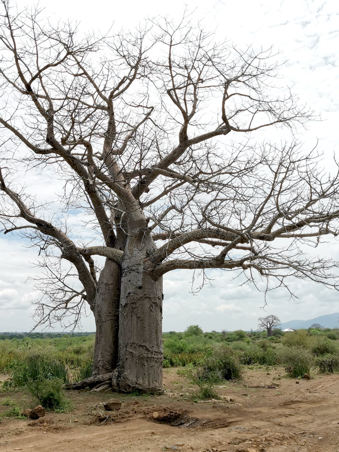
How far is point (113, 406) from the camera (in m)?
6.19
